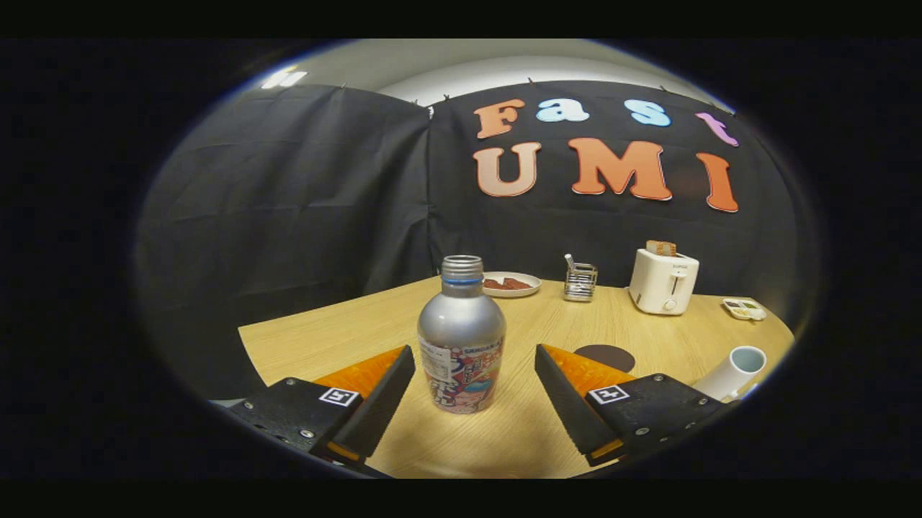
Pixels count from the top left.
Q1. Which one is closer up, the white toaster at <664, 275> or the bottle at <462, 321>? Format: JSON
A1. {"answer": "bottle"}

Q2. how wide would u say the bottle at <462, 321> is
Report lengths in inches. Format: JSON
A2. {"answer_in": 2.6}

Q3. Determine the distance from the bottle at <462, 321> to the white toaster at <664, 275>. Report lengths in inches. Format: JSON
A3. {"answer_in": 20.6}

